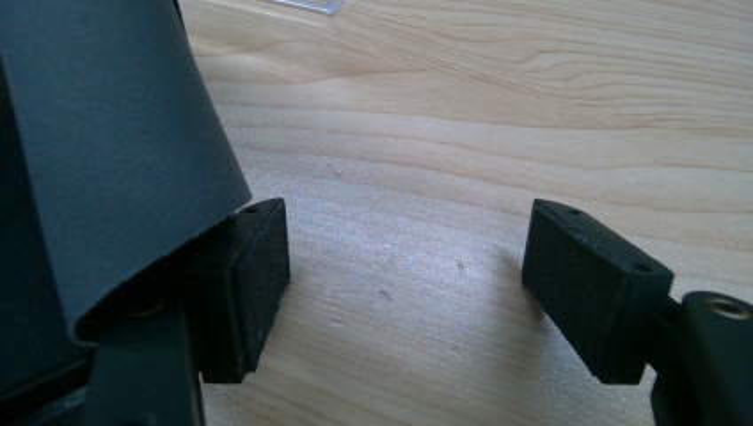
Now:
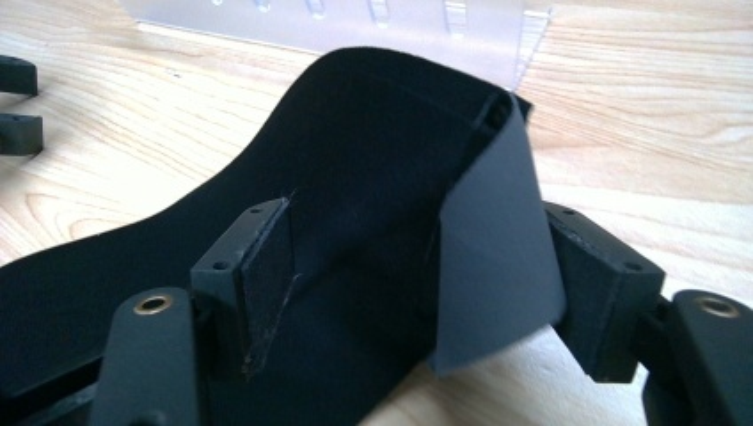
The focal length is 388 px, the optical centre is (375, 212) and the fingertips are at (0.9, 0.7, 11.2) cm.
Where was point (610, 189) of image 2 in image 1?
[426, 115]
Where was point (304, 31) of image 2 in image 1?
out of view
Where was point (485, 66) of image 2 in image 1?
out of view
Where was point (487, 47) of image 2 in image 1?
out of view
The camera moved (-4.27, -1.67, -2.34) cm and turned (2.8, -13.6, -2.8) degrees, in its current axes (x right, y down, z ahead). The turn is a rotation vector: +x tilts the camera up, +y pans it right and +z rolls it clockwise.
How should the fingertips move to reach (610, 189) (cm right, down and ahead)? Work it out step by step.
Same point in image 1: (426, 115)
Lens distortion: small
Corrected for the turn = (426, 115) rotated by (-2.8, 13.6, 2.8) degrees = (528, 135)
Shift in x = 528 − 610 = -82 px
Pixels from centre = 528 − 375 = 153 px
Depth = (focal length × move right − pixels from centre × move ahead) ÷ shift = (388 × (-4.27) − 153 × (-2.34)) ÷ (-82) = (-1656.76 − (-358.02)) ÷ (-82) = -1298.74 ÷ (-82) = 15.8 cm
Right of the camera = (x − centre x) × depth ÷ focal length = (610 − 375) × 15.8 ÷ 388 = 9.6 cm
Down from the camera = (y − centre y) × depth ÷ focal length = (189 − 212) × 15.8 ÷ 388 = -0.9 cm
From the fingertips = (right, down, depth) − fingertips = (9.6, -0.9, 15.8) − (0.9, 0.7, 11.2) = (8.7, -1.6, 4.6) cm
Is that point where the fingertips would close? no
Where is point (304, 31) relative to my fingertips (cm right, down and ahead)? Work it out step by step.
Same point in image 1: out of view, so can't triangulate
Depth ≈ 22.8 cm
Right of the camera ≈ -4.2 cm
Down from the camera ≈ -10.8 cm
From the fingertips = (right, down, depth) − fingertips = (-4.2, -10.8, 22.8) − (0.9, 0.7, 11.2) = (-5.1, -11.5, 11.6) cm
Is that point where the fingertips would close? no
